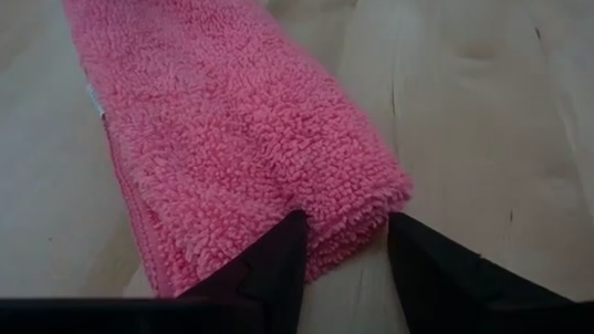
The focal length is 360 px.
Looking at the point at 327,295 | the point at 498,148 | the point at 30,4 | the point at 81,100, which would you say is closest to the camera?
the point at 327,295

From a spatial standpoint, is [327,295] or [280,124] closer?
[327,295]

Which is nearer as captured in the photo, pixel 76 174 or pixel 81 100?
pixel 76 174

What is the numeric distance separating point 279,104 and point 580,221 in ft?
0.32

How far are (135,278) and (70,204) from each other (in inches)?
1.40

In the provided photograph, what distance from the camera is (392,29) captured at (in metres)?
0.15

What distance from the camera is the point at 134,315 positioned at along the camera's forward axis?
0.117ft

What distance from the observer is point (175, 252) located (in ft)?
0.33

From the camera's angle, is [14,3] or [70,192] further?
[14,3]

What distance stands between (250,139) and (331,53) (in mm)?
55

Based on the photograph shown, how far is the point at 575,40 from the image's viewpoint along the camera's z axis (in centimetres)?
14.2

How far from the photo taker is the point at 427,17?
6.26 inches

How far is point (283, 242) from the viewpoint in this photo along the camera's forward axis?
0.08 meters

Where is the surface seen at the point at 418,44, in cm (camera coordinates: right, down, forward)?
(5.1, -5.1, 14.7)

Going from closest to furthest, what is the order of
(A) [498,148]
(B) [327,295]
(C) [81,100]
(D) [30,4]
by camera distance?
(B) [327,295]
(A) [498,148]
(C) [81,100]
(D) [30,4]

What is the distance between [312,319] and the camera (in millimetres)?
91

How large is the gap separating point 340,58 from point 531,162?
0.261 ft

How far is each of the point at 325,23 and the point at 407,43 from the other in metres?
0.04

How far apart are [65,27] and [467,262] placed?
0.19m

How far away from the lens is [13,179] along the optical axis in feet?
0.40

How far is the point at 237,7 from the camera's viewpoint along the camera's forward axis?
0.16 m

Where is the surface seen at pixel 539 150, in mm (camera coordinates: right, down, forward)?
(80, -5, 112)

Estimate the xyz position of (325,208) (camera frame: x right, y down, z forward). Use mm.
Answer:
(8, 12, 101)
